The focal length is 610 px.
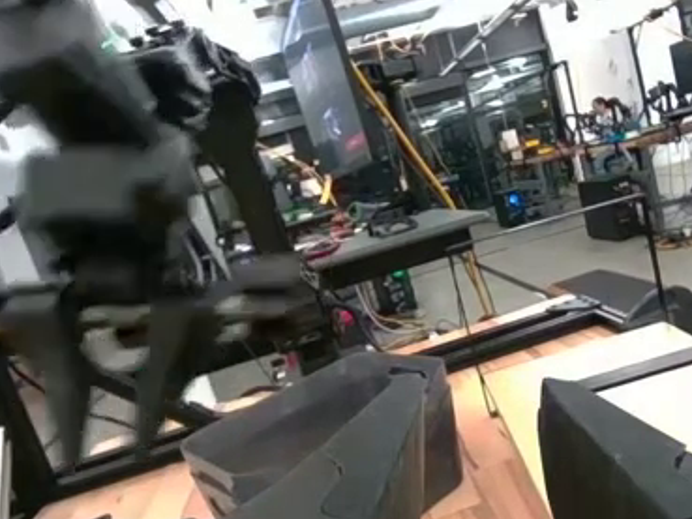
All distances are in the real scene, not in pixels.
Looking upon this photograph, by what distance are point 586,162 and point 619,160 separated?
0.322 metres

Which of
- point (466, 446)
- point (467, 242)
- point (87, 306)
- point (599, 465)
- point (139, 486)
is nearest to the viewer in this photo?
point (599, 465)

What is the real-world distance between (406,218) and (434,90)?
147.61 inches

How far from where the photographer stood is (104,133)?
33.8 cm

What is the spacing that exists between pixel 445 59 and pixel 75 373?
4938 millimetres

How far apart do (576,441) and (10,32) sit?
0.329 m

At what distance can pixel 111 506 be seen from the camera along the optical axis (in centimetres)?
69.8

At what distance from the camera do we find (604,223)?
452.0 centimetres

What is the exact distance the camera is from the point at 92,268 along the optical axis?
0.326 m

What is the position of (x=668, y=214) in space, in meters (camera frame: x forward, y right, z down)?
(3.864, 2.178, -0.311)

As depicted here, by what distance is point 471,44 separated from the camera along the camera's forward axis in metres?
4.825

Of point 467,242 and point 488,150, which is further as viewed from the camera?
point 488,150

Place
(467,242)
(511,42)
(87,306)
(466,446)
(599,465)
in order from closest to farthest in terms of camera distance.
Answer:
(599,465) → (87,306) → (466,446) → (467,242) → (511,42)

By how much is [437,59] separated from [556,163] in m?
1.261

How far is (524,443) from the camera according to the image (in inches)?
17.89

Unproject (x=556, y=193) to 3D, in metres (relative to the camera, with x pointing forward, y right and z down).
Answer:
(4.762, 1.700, -0.533)

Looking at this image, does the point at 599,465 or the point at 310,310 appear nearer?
the point at 599,465

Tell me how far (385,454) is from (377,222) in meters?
1.344

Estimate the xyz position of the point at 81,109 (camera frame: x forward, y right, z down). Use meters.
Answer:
(0.326, -0.129, -0.074)

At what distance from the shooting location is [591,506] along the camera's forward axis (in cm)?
7.6

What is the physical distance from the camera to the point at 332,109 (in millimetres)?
1285

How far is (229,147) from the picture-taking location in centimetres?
66.5

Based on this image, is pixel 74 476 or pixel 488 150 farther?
pixel 488 150
